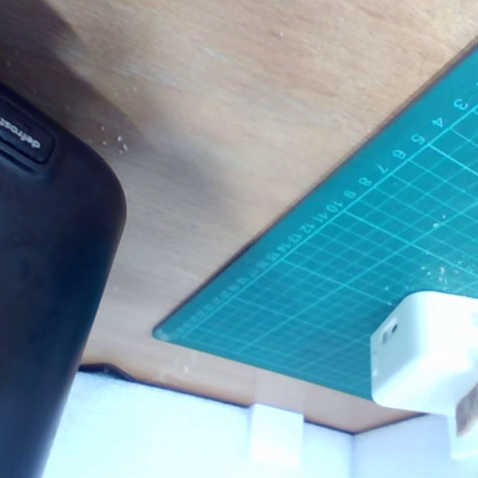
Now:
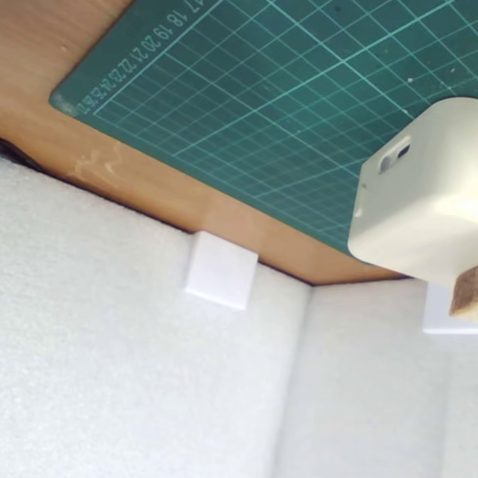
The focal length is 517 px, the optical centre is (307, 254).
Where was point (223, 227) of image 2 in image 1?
[272, 397]
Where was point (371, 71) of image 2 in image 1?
[362, 287]
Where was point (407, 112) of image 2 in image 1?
[391, 303]
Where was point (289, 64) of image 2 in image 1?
[312, 291]
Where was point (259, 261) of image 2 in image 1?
[305, 421]
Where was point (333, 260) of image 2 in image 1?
[363, 410]
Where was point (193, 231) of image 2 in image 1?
[248, 405]
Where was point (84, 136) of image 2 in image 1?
[171, 351]
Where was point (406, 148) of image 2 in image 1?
[396, 325]
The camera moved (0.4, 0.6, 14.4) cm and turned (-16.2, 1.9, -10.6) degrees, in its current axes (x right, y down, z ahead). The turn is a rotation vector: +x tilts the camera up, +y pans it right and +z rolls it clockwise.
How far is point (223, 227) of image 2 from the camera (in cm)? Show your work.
Match in image 1: (272, 397)
Lens distortion: small
Without the rotation = (272, 397) rotated by (16.2, -1.9, 10.6) degrees = (245, 238)
Shift in x = 245 - 223 = 22 px
Pixels from centre = 245 - 307 = -62 px
Depth = (focal length * move right - pixels from centre * move ahead) / shift = (517 * 0.4 - (-62) * 14.4) / 22 = (206.8 - (-892.8)) / 22 = 1099.6 / 22 = 50.0 cm
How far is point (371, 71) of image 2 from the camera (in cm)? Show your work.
Match in image 1: (362, 287)
Lens distortion: small
Without the rotation = (362, 287) rotated by (16.2, -1.9, 10.6) degrees = (352, 148)
Shift in y = 148 - 71 = 77 px
Pixels from centre = 148 - 254 = -106 px
Depth = (focal length * move down - pixels from centre * move ahead) / shift = (517 * 0.6 - (-106) * 14.4) / 77 = (310.2 - (-1526.4)) / 77 = 1836.6 / 77 = 23.9 cm
